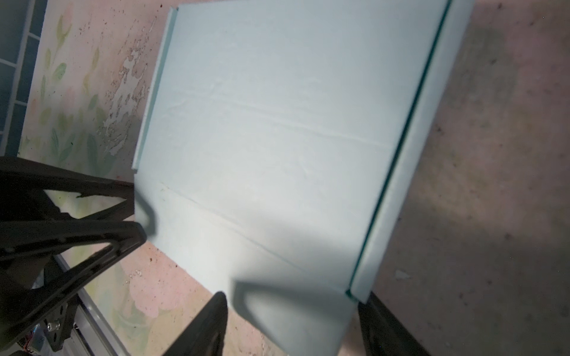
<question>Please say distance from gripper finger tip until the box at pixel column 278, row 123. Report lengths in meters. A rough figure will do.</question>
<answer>0.08</answer>
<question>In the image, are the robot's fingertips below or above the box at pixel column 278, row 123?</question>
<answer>below</answer>
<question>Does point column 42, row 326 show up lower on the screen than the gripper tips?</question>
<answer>yes</answer>
